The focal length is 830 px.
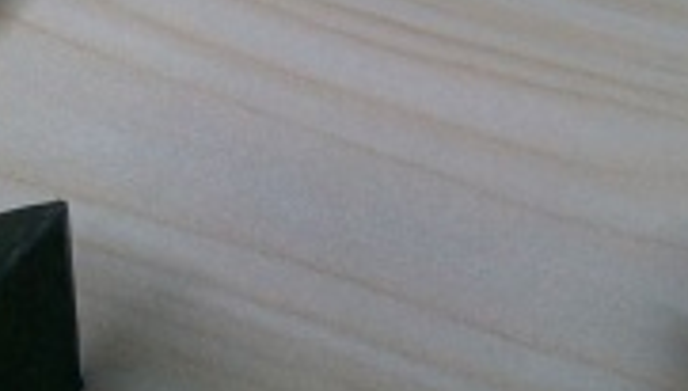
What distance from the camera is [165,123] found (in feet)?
0.394

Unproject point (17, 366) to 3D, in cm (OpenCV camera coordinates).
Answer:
(-2.8, 1.5, 7.0)

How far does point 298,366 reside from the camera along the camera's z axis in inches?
4.08

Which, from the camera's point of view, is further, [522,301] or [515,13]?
[515,13]

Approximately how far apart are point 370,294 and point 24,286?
49 mm

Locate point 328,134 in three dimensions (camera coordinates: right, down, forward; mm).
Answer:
(-2, -9, 120)

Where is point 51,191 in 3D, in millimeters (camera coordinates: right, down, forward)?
(-41, -1, 114)

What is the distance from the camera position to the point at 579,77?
12.5 centimetres

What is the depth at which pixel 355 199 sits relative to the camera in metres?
0.115

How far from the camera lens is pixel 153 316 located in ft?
0.349

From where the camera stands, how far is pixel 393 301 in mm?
108

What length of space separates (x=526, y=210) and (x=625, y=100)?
2.5 centimetres

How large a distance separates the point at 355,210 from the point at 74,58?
0.164ft

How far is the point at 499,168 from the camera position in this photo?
11.8cm

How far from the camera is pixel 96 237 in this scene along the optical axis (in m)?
0.111

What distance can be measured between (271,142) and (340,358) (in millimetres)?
33

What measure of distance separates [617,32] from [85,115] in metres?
0.082

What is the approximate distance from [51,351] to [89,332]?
2.8cm

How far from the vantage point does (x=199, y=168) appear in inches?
4.59

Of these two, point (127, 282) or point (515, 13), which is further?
point (515, 13)
